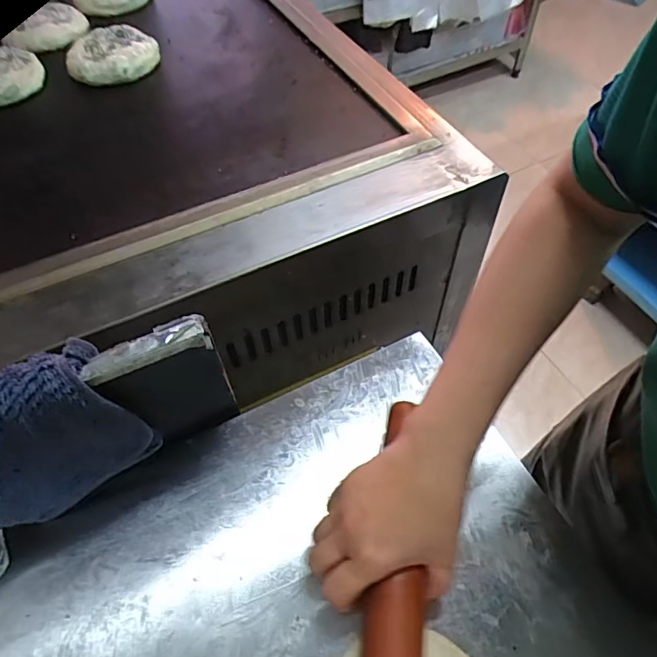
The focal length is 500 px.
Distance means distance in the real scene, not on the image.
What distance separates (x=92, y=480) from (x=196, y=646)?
151 millimetres

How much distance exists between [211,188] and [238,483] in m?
0.317

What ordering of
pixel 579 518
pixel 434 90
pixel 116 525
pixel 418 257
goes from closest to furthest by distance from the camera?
1. pixel 116 525
2. pixel 579 518
3. pixel 418 257
4. pixel 434 90

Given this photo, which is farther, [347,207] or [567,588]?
[347,207]

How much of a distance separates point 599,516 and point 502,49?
2.301 metres

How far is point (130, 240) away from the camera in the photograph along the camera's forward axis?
49.6 centimetres

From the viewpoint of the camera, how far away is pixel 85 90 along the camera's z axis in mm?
710

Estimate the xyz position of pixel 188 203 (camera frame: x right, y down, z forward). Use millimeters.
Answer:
(-149, -132, 527)

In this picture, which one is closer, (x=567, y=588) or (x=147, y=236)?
(x=567, y=588)

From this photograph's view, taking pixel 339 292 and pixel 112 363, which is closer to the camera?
pixel 112 363

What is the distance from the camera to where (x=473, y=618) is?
36.6cm

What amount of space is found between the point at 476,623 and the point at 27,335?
0.437m

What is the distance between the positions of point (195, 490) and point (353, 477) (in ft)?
0.491

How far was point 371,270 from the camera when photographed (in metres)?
0.567

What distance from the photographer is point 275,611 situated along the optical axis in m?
0.375

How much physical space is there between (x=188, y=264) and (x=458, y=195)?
0.290 meters

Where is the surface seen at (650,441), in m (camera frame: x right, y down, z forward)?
(0.208, 0.073, 0.322)

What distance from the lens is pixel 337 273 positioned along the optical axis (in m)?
0.539

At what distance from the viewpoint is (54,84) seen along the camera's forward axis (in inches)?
28.27

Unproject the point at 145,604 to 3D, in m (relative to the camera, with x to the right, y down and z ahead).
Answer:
(-0.142, 0.214, 0.386)

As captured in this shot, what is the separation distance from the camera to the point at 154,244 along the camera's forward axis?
0.496 m

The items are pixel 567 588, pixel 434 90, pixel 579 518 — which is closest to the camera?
pixel 567 588

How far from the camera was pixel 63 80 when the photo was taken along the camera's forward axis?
0.721m
